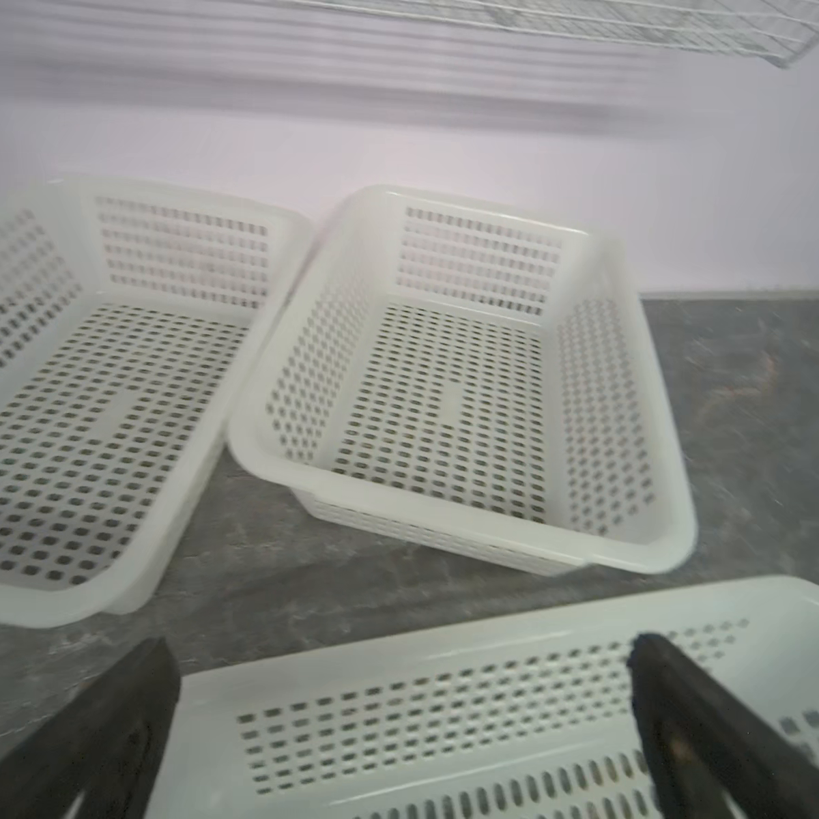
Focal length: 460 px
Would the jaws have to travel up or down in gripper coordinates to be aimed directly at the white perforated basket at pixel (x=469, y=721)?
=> Down.
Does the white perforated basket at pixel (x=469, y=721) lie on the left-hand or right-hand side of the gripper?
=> Right.
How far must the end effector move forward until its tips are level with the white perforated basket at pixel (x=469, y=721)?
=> Around 0.076 m.
